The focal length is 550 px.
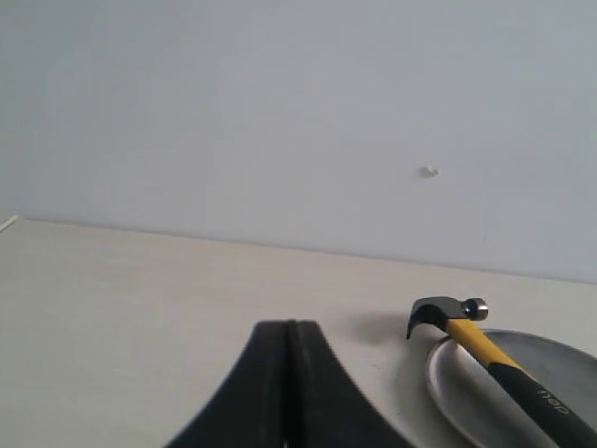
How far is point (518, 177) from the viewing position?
0.672 metres

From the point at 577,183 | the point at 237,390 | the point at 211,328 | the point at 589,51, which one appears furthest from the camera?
the point at 577,183

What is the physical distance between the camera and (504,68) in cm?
62.2

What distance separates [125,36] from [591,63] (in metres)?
0.528

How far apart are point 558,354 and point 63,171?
615mm

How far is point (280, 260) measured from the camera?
2.267ft

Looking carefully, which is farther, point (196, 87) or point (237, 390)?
point (196, 87)

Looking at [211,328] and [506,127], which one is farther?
[506,127]

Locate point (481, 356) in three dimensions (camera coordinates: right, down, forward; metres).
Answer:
(0.159, 0.115, 0.484)

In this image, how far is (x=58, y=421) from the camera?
1.317 ft

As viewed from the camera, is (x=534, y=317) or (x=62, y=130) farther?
(x=62, y=130)

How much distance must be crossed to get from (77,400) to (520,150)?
0.541 meters

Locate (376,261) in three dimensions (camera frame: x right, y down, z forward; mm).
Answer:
(101, 49, 716)

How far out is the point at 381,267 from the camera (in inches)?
27.56

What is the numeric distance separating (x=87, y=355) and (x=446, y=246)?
0.454 m

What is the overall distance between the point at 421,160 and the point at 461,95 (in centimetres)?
8.8

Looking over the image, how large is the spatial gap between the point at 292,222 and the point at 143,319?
253 mm

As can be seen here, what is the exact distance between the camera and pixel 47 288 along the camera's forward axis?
0.571 metres

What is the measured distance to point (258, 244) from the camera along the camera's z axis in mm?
736

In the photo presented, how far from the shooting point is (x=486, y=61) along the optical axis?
62.0 centimetres

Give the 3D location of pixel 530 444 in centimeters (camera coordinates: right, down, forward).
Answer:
(17.7, 16.8, 43.0)

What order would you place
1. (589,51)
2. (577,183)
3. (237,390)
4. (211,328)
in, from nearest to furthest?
1. (237,390)
2. (211,328)
3. (589,51)
4. (577,183)

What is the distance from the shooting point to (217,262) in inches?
26.24
